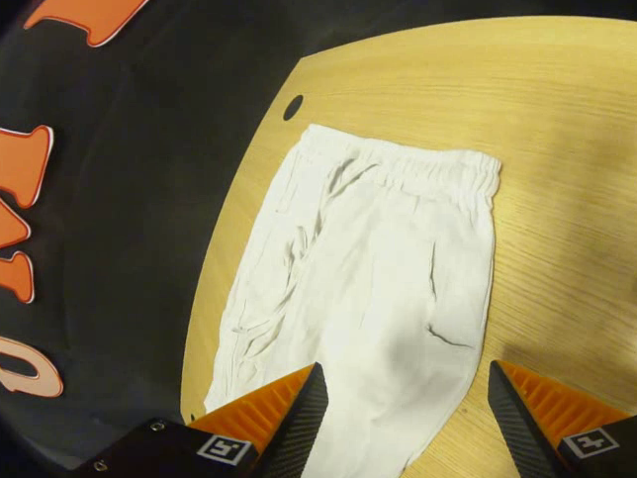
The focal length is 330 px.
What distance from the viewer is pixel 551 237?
146 millimetres

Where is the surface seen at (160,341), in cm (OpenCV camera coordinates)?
(-40.2, 27.5, 67.2)

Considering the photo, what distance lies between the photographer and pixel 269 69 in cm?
58.9

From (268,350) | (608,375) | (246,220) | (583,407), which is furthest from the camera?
(246,220)

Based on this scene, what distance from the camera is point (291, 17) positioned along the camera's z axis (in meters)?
0.531

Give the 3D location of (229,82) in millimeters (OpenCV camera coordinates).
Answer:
(-202, -352, 561)

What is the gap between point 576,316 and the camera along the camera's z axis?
12.3 cm

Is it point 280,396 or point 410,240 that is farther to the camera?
point 410,240

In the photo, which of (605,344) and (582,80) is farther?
(582,80)

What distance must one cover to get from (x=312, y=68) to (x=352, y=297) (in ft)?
1.668

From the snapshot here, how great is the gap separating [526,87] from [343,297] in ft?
0.797

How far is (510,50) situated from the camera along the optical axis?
195 millimetres

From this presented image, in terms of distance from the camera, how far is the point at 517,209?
0.549ft

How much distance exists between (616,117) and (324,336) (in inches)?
11.56

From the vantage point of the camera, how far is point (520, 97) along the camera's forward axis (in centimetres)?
18.0

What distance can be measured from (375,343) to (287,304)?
0.423 ft

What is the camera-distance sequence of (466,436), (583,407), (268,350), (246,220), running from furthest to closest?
1. (246,220)
2. (268,350)
3. (466,436)
4. (583,407)

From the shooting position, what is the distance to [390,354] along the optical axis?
0.678 feet

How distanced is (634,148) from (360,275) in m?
0.223

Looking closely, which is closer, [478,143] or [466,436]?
[466,436]

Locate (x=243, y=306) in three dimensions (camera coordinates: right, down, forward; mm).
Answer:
(-103, 100, 409)

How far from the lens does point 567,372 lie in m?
0.117

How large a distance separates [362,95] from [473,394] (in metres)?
0.369
